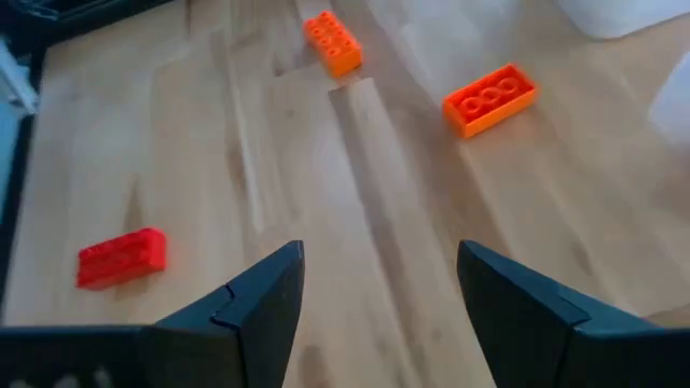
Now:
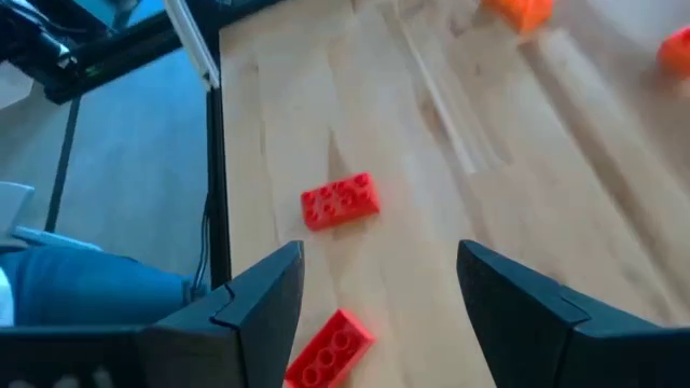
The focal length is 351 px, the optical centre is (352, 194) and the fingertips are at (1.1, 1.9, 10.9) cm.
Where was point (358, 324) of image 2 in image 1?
out of view
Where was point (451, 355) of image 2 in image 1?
out of view
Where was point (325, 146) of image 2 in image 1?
[125, 194]
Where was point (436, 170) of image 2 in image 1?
[228, 227]
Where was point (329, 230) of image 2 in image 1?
[112, 288]
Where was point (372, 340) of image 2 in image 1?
out of view
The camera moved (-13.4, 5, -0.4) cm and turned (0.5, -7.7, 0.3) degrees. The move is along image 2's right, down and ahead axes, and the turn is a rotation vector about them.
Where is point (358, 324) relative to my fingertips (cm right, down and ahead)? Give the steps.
Match in image 1: out of view, so can't triangulate
Estimated depth ≈ 24.9 cm
Right of the camera = (x - centre x) * depth / focal length = (358 - 352) * 24.9 / 351 = 0.4 cm
Down from the camera = (y - centre y) * depth / focal length = (324 - 194) * 24.9 / 351 = 9.2 cm
From the fingertips = (right, down, depth) - fingertips = (0.4, 9.2, 24.9) - (1.1, 1.9, 10.9) = (-0.7, 7.3, 14.0) cm
If I closed now, would that point be between the fingertips? no
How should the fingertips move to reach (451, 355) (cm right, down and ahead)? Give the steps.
Match in image 1: out of view, so can't triangulate
Estimated depth ≈ 24.2 cm
Right of the camera = (x - centre x) * depth / focal length = (451 - 352) * 24.2 / 351 = 6.8 cm
Down from the camera = (y - centre y) * depth / focal length = (355 - 194) * 24.2 / 351 = 11.1 cm
From the fingertips = (right, down, depth) - fingertips = (6.8, 11.1, 24.2) - (1.1, 1.9, 10.9) = (5.7, 9.2, 13.3) cm
If I closed now, would that point be between the fingertips? no
